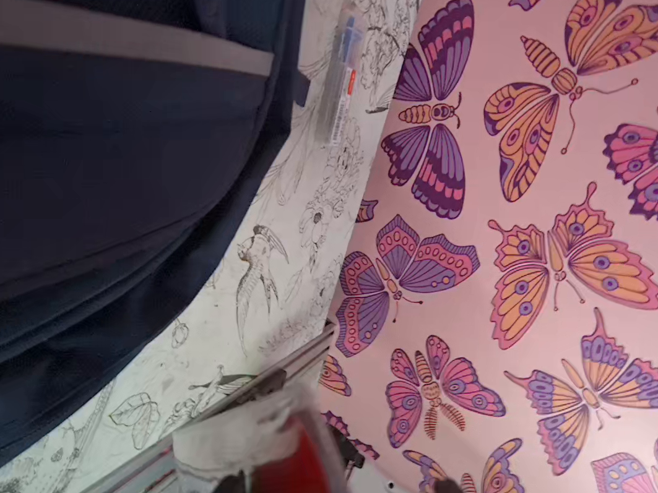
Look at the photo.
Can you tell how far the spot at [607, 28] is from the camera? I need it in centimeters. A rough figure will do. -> 59 centimeters
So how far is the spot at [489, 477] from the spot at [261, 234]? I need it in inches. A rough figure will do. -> 23 inches
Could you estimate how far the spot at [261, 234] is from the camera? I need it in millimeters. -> 401 millimeters
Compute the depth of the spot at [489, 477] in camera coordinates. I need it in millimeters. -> 679 millimeters
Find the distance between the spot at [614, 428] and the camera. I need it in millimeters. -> 604 millimeters
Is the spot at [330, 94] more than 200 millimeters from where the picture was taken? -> Yes
